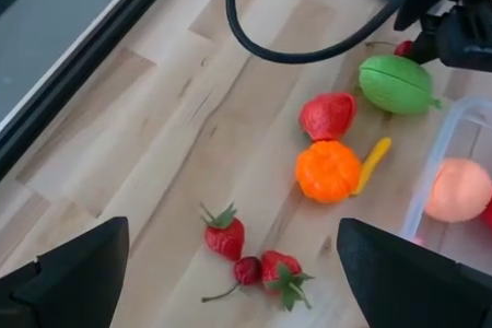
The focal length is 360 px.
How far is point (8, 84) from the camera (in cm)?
135.2
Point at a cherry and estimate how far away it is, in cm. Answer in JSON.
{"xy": [246, 270], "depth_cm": 27.4}
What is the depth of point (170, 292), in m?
0.284
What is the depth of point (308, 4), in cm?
39.7
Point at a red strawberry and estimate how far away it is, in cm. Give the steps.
Location: (327, 115)
Edge pixels: (299, 119), (354, 114)
Span in the image = √((354 - 299)² + (119 - 114)²) = 55 px
True span ≈ 4.5 cm
Distance from the camera = focal length · true span / span in the image = 360 · 4.5 / 55 = 29.5 cm
